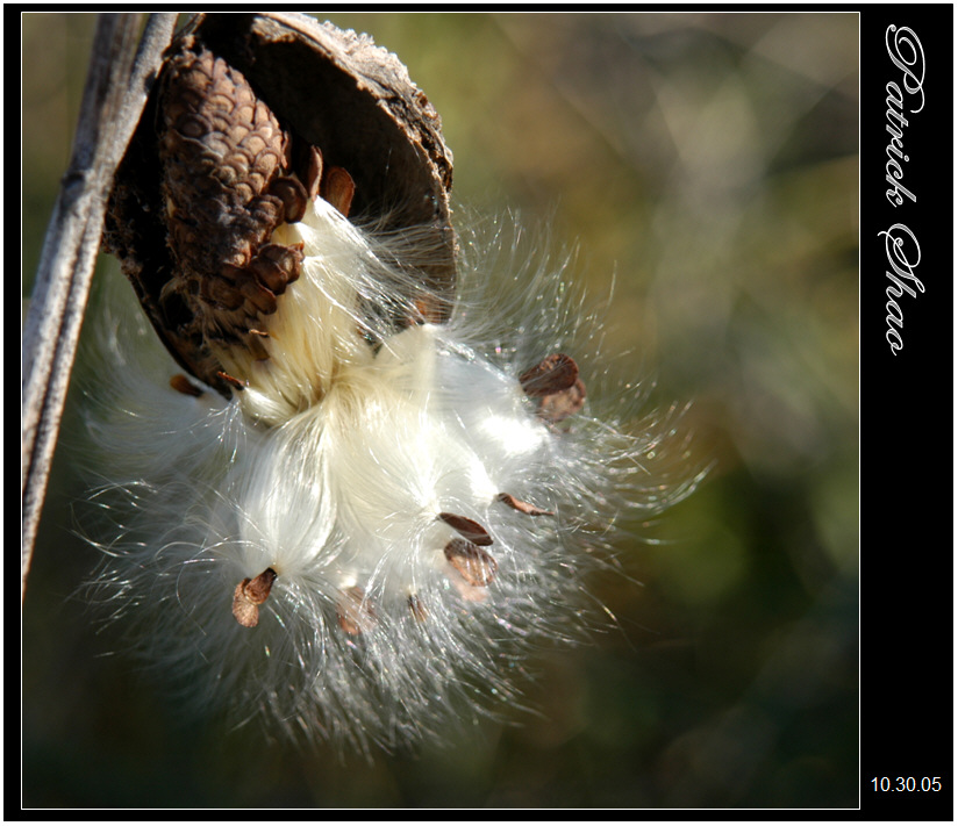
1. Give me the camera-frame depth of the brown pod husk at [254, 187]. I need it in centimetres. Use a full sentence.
The distance from the camera to the brown pod husk at [254, 187] comes out to 12.3 cm.
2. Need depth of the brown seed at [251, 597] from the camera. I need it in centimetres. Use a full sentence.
Looking through the camera, the brown seed at [251, 597] is about 13.0 cm away.
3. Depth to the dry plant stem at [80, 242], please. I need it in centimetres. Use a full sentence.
The dry plant stem at [80, 242] sits 11.0 cm from the camera.
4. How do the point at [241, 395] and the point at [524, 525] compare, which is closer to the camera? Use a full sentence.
Weighing the point at [241, 395] against the point at [524, 525] for camera distance, the nearer is the point at [241, 395].
